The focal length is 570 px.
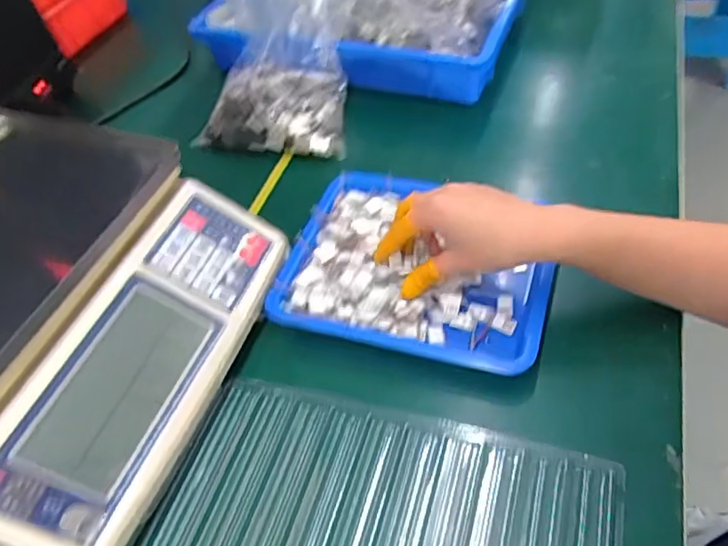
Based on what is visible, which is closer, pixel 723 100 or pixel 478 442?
pixel 478 442

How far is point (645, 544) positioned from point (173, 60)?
2.601 ft

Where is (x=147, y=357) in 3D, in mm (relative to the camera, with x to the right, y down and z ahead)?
(-152, 60, 416)

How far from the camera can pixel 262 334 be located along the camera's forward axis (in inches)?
17.92

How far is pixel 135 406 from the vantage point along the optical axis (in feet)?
1.315

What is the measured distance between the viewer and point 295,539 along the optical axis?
1.242ft

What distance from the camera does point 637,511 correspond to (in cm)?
34.7

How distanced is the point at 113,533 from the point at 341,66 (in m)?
0.475

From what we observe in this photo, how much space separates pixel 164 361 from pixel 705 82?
1769 millimetres

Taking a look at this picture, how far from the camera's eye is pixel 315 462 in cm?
40.5

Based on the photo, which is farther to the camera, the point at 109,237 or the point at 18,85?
the point at 18,85

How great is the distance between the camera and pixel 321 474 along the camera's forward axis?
0.400 m

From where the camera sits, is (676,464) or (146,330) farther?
(146,330)

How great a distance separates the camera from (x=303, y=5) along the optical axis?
0.625m

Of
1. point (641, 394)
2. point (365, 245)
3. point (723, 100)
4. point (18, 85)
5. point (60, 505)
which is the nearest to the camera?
point (60, 505)

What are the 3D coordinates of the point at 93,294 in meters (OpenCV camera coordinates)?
(-0.188, 0.015, 0.416)

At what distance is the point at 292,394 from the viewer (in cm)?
43.1

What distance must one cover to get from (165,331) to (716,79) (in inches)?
71.75

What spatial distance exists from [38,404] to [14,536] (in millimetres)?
76

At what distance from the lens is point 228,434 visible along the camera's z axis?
429 mm

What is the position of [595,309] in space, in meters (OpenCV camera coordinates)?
(0.197, 0.031, 0.472)

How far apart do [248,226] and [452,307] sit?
18.2 centimetres

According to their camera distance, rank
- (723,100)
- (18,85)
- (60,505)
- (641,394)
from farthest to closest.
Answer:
(723,100) > (18,85) > (641,394) > (60,505)
